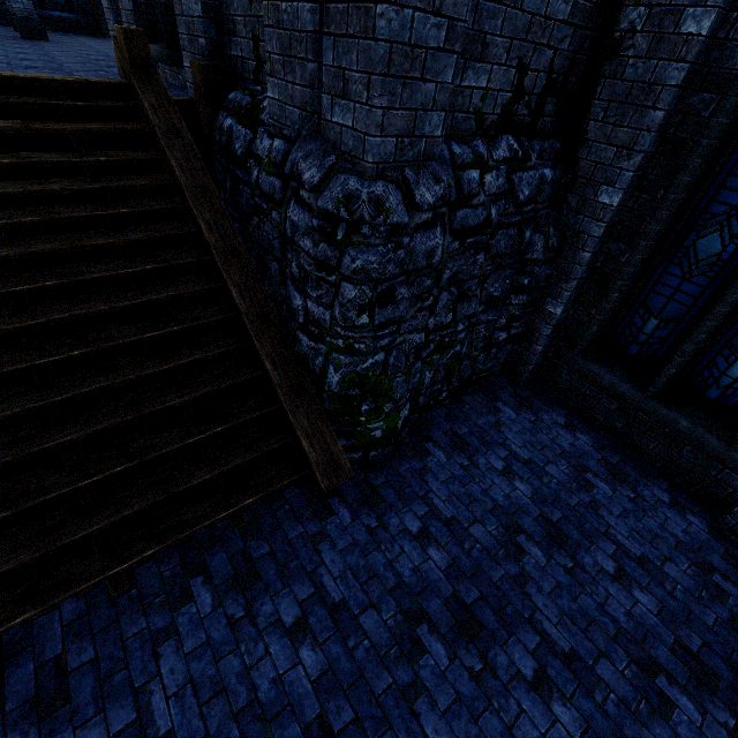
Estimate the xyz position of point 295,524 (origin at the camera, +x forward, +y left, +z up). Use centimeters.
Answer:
(394, 78, -166)

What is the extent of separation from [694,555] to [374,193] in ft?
17.1

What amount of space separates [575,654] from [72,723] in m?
4.06

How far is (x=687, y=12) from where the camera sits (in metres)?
3.35

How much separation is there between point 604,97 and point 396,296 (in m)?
3.23

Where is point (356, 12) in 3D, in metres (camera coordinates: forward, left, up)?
(2.59, 0.08, 2.50)

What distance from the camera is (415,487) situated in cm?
444

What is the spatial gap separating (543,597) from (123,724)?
3.66 meters

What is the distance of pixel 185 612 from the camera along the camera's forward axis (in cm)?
324

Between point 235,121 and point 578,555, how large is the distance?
20.9ft

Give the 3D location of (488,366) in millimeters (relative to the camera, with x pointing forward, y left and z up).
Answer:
(5789, -1872, 45)

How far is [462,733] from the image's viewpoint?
9.34ft

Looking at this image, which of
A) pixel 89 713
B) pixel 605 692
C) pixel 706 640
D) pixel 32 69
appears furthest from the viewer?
pixel 32 69

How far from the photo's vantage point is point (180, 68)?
6539mm

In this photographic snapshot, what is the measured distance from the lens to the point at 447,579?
3686 mm

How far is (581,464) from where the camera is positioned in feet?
16.4

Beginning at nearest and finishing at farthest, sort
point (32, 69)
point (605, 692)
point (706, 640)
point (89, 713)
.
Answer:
point (89, 713), point (605, 692), point (706, 640), point (32, 69)

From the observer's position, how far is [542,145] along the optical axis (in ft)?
14.3

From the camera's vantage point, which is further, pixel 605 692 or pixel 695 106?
pixel 695 106

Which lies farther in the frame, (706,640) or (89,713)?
(706,640)

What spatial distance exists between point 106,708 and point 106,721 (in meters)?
0.08

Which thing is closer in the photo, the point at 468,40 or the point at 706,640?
the point at 468,40

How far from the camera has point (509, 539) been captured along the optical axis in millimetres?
4074
